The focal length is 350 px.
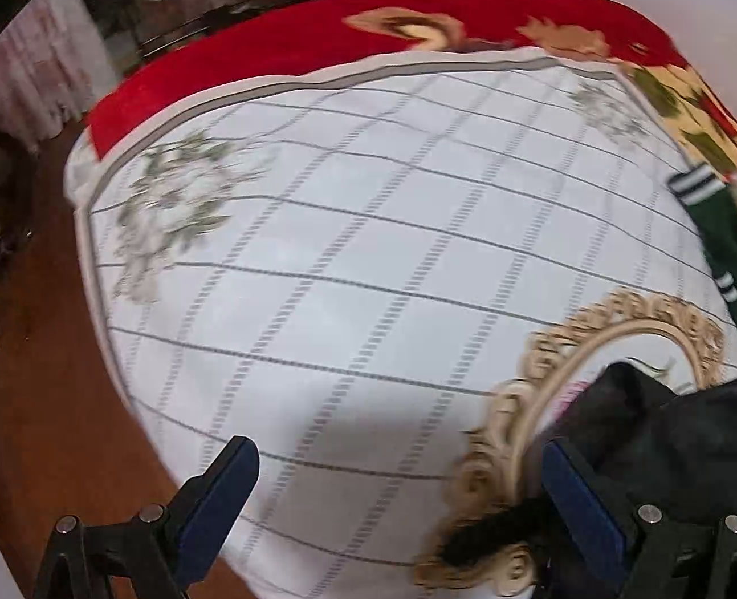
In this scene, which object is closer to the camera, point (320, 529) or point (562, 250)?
point (320, 529)

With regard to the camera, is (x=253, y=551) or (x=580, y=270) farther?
(x=580, y=270)

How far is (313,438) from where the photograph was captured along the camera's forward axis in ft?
0.660

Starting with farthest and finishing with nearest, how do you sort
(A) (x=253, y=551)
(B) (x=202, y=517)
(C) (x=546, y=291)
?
(C) (x=546, y=291) > (A) (x=253, y=551) > (B) (x=202, y=517)

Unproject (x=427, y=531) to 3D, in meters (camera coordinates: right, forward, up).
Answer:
(0.036, 0.185, -0.148)

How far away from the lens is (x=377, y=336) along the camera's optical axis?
226 millimetres

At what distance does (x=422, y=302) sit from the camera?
239 millimetres

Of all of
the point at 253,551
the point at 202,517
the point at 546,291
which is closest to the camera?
the point at 202,517

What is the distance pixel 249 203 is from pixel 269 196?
0.017 meters

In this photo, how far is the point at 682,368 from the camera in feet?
0.767

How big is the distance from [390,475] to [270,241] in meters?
0.182

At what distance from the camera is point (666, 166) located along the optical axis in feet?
1.064

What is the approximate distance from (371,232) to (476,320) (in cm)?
10.1

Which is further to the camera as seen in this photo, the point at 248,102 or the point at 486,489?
the point at 248,102

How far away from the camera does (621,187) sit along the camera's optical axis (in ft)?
1.022

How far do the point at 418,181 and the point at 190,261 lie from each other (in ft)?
0.644

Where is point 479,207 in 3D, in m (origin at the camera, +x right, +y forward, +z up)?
(0.094, 0.282, 0.080)

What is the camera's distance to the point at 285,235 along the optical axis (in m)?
0.249

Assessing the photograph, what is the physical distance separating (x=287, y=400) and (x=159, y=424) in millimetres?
120

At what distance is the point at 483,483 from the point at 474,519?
1.05 inches

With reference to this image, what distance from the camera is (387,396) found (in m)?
0.213

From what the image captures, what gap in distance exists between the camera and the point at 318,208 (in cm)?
26.1

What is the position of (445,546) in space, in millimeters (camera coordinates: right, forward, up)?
(49, 181, -160)
